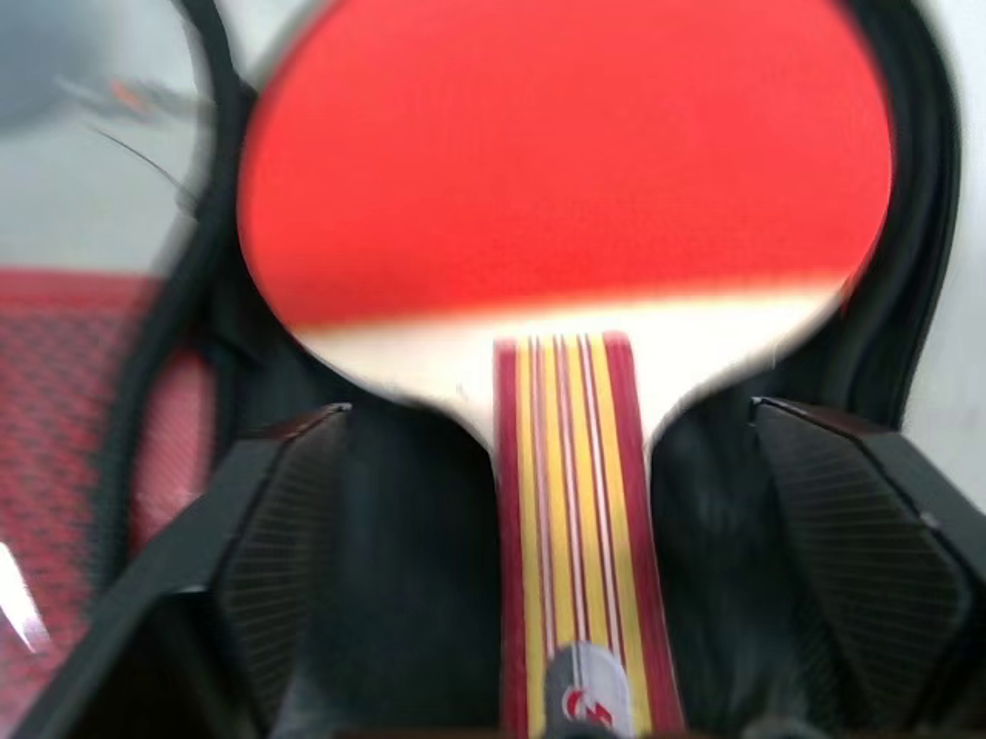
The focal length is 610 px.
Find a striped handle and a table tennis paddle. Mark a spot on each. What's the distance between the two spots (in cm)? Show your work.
Striped handle: at (587, 655), depth ~ 9.2 cm
Table tennis paddle: at (539, 216), depth ~ 14.3 cm
Difference in the image plane ~ 8.0 cm
Depth difference = 14.3 - 9.2 = 5.1 cm
Total distance = sqrt(difference in the image plane**2 + depth difference**2) = sqrt(8.0**2 + 5.1**2) = 9.5 cm
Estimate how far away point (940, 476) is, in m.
0.071
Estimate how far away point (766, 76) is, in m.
0.148
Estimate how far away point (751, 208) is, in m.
0.137
